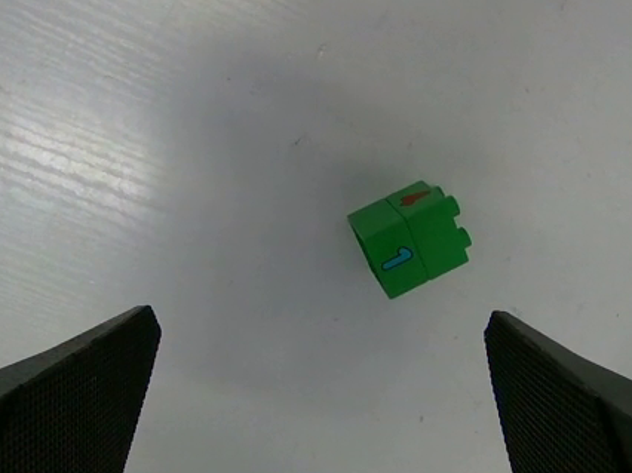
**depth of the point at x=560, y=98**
~258 mm

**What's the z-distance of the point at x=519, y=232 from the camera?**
~278 mm

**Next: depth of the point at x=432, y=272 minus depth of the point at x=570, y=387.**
~151 mm

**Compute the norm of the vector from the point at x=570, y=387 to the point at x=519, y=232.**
~196 mm

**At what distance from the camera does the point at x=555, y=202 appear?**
~275 mm

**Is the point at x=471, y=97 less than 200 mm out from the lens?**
No

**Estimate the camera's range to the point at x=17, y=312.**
~254 mm

